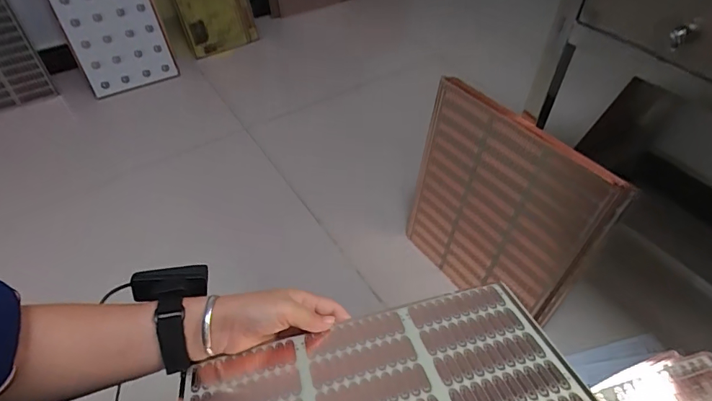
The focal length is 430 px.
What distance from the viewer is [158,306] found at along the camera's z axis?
41.6 cm

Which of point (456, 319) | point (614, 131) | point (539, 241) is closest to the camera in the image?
point (456, 319)

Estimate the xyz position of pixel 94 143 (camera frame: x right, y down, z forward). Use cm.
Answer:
(-96.9, -20.9, 160.6)

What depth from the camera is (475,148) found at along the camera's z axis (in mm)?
801

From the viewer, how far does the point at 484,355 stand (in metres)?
0.400

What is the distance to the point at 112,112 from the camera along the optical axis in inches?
61.31

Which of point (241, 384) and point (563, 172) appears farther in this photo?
point (563, 172)

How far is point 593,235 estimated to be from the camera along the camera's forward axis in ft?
2.193

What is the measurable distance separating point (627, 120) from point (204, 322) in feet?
3.713

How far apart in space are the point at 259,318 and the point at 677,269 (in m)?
1.008

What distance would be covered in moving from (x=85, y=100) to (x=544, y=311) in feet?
5.220

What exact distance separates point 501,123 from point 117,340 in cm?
61.9

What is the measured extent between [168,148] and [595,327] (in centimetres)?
150.4

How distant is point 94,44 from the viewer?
4.675 feet

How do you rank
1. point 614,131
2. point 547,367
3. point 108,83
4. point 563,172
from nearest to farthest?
point 547,367 < point 563,172 < point 614,131 < point 108,83

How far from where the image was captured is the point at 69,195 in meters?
1.616

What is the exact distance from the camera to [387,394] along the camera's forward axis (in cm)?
38.3

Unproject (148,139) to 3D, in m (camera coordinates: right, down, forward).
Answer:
(-0.777, -0.227, 1.622)

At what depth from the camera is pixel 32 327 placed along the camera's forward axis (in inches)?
14.57

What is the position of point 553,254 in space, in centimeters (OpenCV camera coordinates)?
(34.8, 9.6, 76.4)

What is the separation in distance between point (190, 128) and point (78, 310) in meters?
1.287

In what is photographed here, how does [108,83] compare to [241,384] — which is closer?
[241,384]
